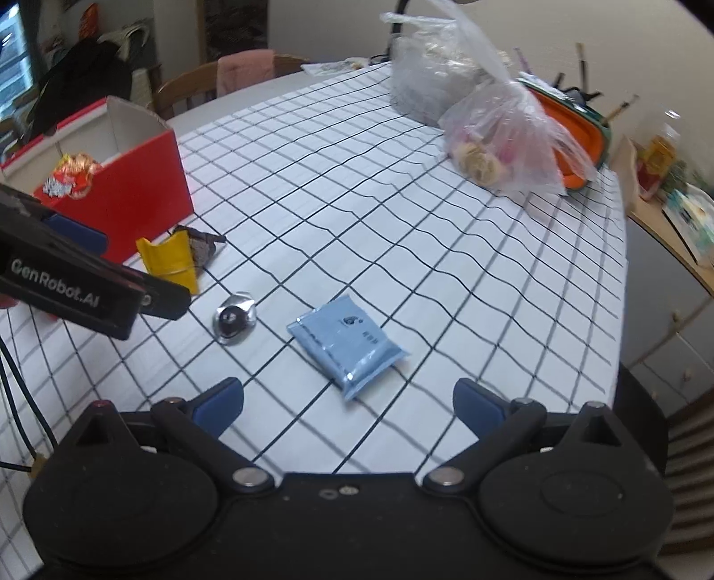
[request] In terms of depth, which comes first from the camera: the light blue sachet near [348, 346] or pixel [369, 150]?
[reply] That's the light blue sachet near [348, 346].
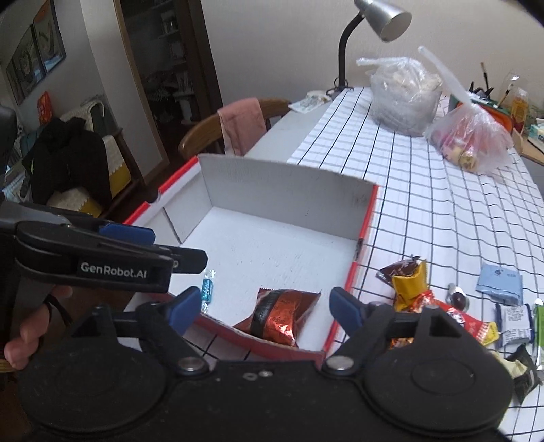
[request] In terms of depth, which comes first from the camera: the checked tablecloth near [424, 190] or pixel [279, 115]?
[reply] That's the checked tablecloth near [424, 190].
